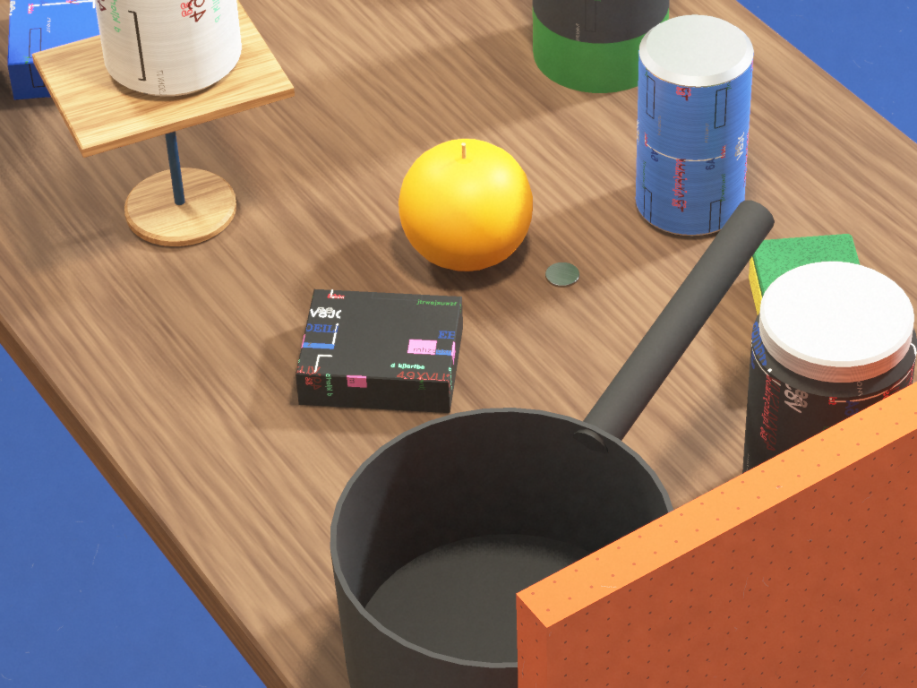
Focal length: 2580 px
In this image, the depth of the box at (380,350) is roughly 1.46 meters.
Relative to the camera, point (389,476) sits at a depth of 1.32 meters.
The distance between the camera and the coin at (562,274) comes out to 1.53 meters.
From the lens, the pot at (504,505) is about 1.37 meters away.
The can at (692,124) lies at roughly 1.49 meters from the camera.
